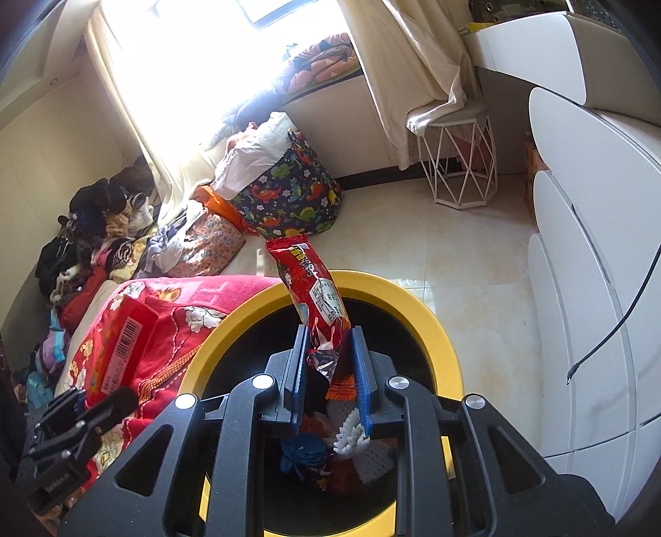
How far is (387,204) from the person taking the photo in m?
1.246

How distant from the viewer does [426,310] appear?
0.181m

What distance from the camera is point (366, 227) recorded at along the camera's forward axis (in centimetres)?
119.7

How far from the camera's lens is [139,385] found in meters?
0.274

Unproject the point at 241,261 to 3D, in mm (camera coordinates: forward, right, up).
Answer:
(1497, -541, 60)

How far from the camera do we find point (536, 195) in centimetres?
46.0

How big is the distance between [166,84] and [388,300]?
229.7cm

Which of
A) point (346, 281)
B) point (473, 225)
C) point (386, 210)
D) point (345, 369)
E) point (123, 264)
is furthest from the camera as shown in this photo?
point (123, 264)

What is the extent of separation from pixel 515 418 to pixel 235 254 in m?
1.643

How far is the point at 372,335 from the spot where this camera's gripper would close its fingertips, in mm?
137

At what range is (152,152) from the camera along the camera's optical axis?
1324 mm

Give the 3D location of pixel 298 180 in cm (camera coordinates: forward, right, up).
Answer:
(113.1, -14.5, 42.2)

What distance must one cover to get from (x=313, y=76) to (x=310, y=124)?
0.288 meters

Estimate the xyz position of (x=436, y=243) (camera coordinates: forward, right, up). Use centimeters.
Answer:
(93.7, 42.2, 11.0)

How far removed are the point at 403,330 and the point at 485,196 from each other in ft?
3.338

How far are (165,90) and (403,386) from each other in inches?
89.05

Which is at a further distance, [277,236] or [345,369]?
[277,236]

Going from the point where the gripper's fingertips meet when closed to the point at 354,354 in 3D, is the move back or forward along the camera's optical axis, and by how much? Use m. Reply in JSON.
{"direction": "back", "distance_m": 0.028}

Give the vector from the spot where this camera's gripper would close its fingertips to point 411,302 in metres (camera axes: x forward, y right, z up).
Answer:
(0.064, 0.064, 0.011)

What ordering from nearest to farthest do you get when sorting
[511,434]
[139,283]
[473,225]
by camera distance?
1. [511,434]
2. [139,283]
3. [473,225]

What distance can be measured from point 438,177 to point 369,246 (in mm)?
501

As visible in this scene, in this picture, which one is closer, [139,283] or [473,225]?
[139,283]

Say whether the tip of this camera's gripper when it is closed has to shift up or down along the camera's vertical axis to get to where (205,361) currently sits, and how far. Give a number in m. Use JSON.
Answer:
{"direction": "down", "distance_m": 0.065}

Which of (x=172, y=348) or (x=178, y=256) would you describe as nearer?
(x=172, y=348)

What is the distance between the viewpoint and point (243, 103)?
1.227 metres

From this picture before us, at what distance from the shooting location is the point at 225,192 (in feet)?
3.643

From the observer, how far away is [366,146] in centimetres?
125.0
